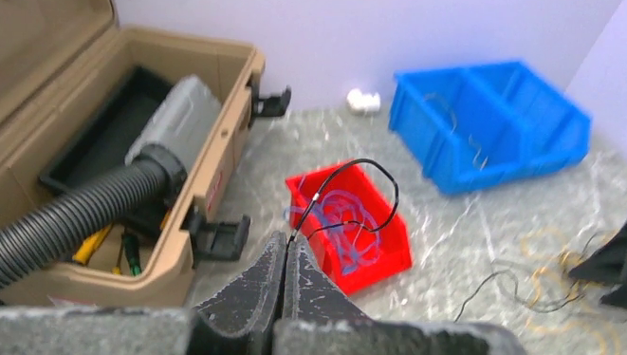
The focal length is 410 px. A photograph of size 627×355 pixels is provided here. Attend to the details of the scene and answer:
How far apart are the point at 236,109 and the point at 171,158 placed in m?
0.127

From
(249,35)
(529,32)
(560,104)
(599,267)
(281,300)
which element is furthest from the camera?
(529,32)

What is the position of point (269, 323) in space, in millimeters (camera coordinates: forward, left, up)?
(71, 8, -26)

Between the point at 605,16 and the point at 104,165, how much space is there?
102.0 centimetres

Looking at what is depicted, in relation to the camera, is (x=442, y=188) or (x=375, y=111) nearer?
(x=442, y=188)

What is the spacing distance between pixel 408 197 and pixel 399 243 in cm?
15.0

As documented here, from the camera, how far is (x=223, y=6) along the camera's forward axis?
688mm

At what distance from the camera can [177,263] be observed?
381mm

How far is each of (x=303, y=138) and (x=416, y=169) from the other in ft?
0.726

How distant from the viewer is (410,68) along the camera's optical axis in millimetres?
863

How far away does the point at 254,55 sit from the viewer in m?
0.643

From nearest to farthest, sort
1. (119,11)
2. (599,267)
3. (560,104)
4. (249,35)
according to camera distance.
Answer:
(599,267) → (119,11) → (249,35) → (560,104)

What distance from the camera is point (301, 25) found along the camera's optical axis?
742mm

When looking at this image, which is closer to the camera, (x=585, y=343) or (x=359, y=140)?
(x=585, y=343)

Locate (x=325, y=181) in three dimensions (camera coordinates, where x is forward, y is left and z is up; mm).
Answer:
(615, -18, -7)

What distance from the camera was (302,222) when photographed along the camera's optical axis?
0.536 meters

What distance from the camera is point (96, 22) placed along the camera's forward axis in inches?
24.90

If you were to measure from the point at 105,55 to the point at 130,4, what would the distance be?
0.106m

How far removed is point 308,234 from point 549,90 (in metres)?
0.578

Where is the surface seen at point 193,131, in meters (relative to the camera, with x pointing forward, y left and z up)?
(0.590, 0.172, 0.066)

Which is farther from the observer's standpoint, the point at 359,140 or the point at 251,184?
the point at 359,140

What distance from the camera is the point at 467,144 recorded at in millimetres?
815

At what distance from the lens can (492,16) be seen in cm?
82.2
